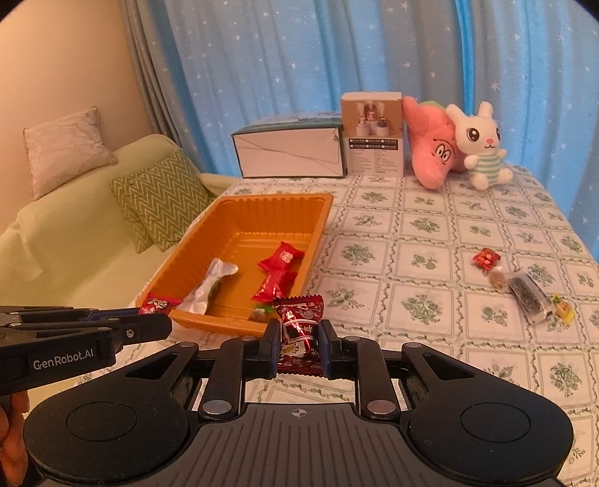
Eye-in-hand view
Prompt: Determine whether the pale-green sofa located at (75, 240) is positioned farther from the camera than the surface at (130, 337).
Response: Yes.

